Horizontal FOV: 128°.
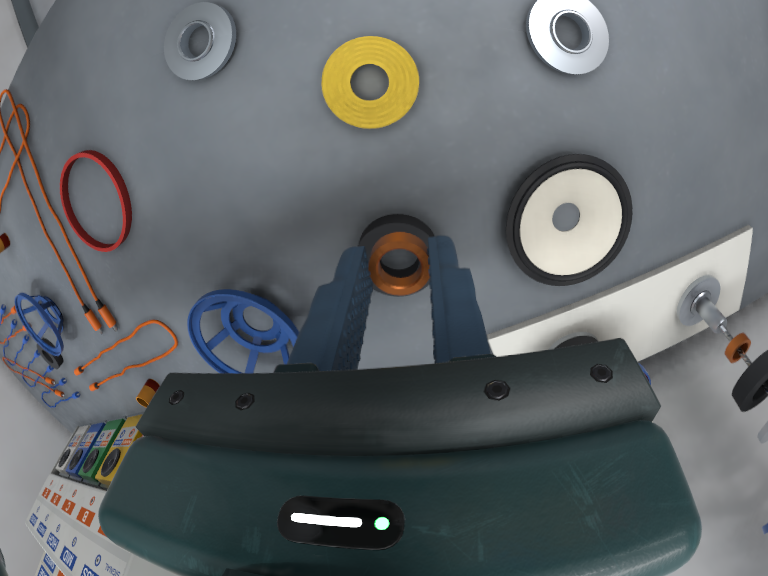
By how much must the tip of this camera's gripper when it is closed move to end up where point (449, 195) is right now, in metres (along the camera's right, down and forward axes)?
(0.037, -0.050, 0.069)

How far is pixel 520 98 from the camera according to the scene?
0.589ft

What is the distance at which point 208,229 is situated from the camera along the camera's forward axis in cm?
24.7

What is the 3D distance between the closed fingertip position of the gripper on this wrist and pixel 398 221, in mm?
75

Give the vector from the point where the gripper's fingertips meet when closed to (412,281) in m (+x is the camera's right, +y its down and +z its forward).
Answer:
(0.006, 0.009, 0.002)

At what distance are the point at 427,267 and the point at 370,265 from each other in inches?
0.97

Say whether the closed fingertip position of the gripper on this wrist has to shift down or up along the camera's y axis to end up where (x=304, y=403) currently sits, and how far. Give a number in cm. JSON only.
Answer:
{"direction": "down", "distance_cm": 3.5}

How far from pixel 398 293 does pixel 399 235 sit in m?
0.03

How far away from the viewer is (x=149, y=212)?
240mm

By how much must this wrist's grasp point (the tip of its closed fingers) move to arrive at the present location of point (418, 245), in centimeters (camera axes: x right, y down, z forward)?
(0.7, -0.6, -1.0)

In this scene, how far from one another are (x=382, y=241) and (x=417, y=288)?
0.03 m

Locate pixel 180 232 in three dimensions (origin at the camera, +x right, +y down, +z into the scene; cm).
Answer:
(-17.0, -4.6, 24.9)

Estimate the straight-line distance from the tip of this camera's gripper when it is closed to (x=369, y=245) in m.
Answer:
0.08

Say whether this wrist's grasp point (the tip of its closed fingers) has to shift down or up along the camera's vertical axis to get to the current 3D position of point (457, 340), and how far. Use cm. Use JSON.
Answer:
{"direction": "down", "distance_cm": 2.6}

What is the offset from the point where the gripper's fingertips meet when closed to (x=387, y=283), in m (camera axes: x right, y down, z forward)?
(-0.005, 0.010, 0.001)

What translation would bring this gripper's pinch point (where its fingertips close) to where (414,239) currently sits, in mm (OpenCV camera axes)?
(6, -9, -7)

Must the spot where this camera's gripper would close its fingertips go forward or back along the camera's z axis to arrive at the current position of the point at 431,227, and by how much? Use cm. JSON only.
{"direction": "forward", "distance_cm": 8.3}

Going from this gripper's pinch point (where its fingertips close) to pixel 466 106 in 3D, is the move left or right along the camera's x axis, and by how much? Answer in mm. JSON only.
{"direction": "right", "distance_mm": 44}

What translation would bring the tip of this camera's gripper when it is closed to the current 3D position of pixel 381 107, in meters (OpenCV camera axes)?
(-0.008, -0.095, 0.033)

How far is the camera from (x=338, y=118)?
0.645 ft
